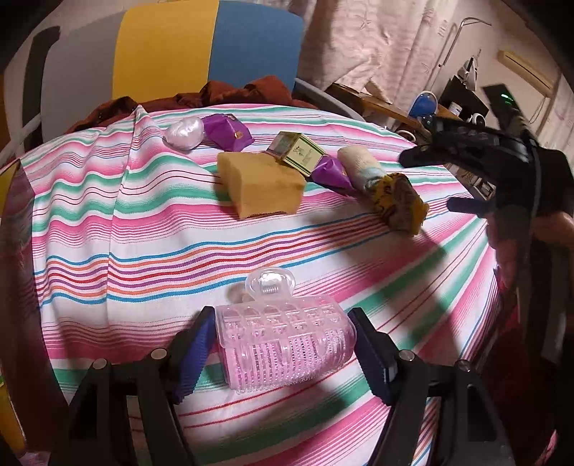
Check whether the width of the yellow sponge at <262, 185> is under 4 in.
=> Yes.
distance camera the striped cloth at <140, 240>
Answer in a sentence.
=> The distance from the camera to the striped cloth at <140, 240> is 5.3 in.
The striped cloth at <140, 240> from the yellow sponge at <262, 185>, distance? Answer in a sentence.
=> The actual distance between the striped cloth at <140, 240> and the yellow sponge at <262, 185> is close to 3.9 in.
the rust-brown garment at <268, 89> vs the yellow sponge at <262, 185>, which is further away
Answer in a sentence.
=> Of the two, the rust-brown garment at <268, 89> and the yellow sponge at <262, 185>, the farther is the rust-brown garment.
